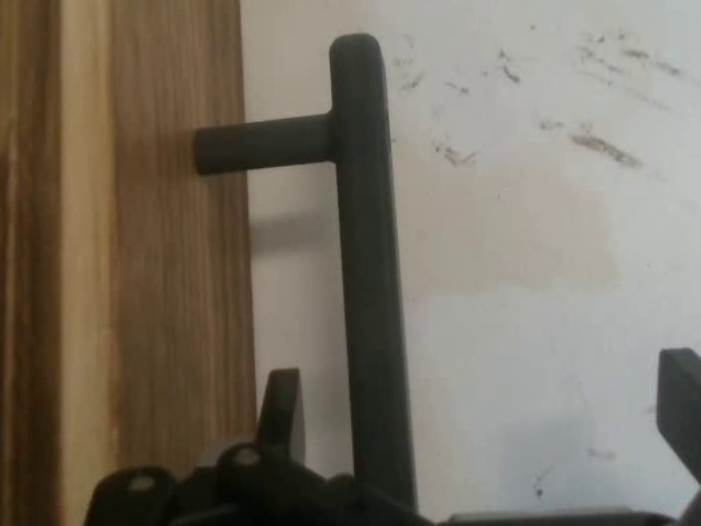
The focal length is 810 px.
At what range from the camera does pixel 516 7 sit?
0.936ft

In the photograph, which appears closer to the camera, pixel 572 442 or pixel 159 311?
pixel 159 311

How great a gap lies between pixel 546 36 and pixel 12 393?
21.2 centimetres

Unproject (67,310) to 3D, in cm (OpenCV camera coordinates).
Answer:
(-5.5, 0.9, 15.7)

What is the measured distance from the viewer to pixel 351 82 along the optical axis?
22.1 centimetres

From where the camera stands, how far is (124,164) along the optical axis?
0.174 m

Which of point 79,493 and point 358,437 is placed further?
point 358,437

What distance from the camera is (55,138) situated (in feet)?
0.524

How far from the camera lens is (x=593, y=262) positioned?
0.267m

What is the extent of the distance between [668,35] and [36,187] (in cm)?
21.4

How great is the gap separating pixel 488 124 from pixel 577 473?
11.8cm

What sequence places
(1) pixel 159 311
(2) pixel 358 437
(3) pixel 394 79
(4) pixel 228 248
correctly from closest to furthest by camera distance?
(1) pixel 159 311, (2) pixel 358 437, (4) pixel 228 248, (3) pixel 394 79

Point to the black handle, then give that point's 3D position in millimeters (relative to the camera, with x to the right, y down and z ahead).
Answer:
(366,265), at (4, 1, 217)

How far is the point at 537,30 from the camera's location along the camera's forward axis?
28.3 cm

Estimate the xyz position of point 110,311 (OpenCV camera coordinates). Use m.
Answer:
(-0.049, 0.010, 0.164)

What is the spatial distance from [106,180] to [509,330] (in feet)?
0.492

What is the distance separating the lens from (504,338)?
0.879 ft

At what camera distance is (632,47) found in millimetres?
276
